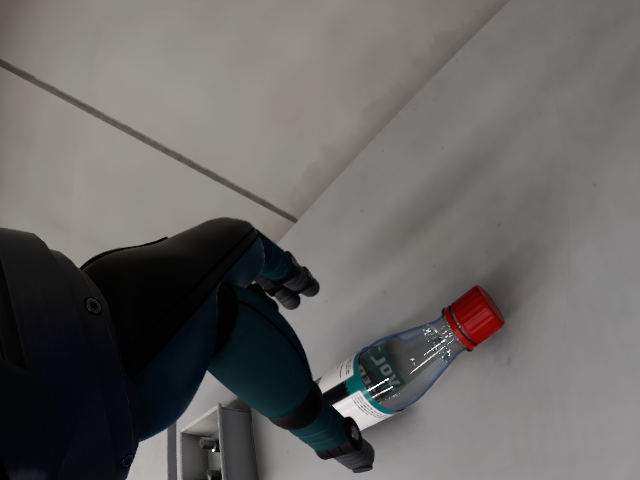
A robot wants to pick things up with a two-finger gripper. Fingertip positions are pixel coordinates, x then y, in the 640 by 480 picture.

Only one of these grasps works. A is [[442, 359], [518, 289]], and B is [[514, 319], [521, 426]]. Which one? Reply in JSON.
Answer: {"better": "A", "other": "finger_hits_object"}

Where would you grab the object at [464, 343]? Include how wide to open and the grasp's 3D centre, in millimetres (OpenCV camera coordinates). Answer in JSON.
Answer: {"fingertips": [[446, 347], [512, 299]], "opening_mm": 59, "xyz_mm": [110, 59, 196]}

